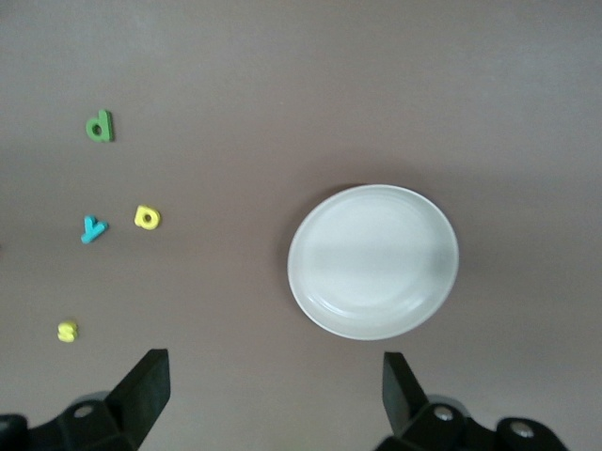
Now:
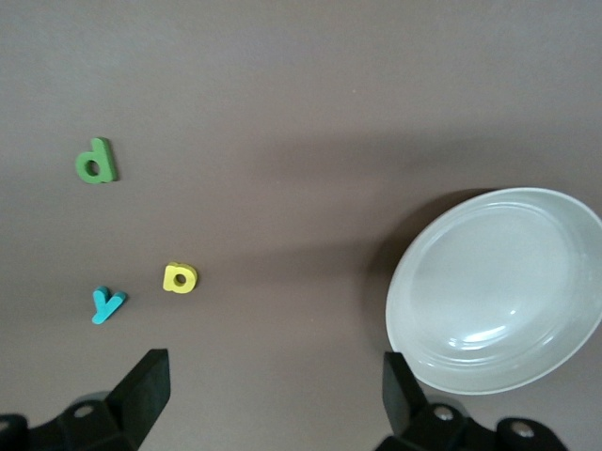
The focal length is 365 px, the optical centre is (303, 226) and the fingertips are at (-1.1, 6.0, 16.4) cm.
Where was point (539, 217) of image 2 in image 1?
[407, 209]
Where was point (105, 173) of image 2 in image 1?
[105, 134]
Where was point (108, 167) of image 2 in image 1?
[108, 131]
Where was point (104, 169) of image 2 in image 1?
[105, 132]
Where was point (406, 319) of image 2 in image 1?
[305, 272]
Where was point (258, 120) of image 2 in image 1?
[215, 114]
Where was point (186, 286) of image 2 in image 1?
[151, 224]
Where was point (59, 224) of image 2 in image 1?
[68, 166]
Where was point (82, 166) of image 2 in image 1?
[90, 128]
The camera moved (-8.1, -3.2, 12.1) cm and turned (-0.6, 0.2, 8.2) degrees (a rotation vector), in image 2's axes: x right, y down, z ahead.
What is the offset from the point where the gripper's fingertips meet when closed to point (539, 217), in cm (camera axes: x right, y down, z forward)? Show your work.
Same point in image 1: (407, 209)
Lens distortion: small
With the camera's turn undone = (407, 209) rotated by (0.6, -0.2, -8.2) degrees = (402, 191)
Shift in x = 402 − 539 = -137 px
Pixels from centre = 402 − 303 = 99 px
Depth = (focal length × move right − pixels from centre × move ahead) ÷ shift = (365 × (-8.1) − 99 × 12.1) ÷ (-137) = (-2956.5 − 1197.9) ÷ (-137) = -4154.4 ÷ (-137) = 30.3 cm
Right of the camera ≈ 19.8 cm
Down from the camera ≈ -0.8 cm
Offset = (right, down, depth) − fingertips = (19.8, -0.8, 30.3) − (-1.1, 6.0, 16.4) = (20.9, -6.8, 13.9) cm
Would the fingertips close on that exact spot? no
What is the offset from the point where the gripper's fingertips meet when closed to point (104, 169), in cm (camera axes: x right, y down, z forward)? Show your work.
Same point in image 1: (105, 132)
Lens distortion: small, but the shift is too small to rely on once the turn is undone
Estimated depth ≈ 26.6 cm
Right of the camera = (x − centre x) × depth ÷ focal length = (104 − 303) × 26.6 ÷ 365 = -14.5 cm
Down from the camera = (y − centre y) × depth ÷ focal length = (169 − 226) × 26.6 ÷ 365 = -4.2 cm
Offset = (right, down, depth) − fingertips = (-14.5, -4.2, 26.6) − (-1.1, 6.0, 16.4) = (-13.4, -10.2, 10.2) cm
Would the fingertips close on that exact spot? no
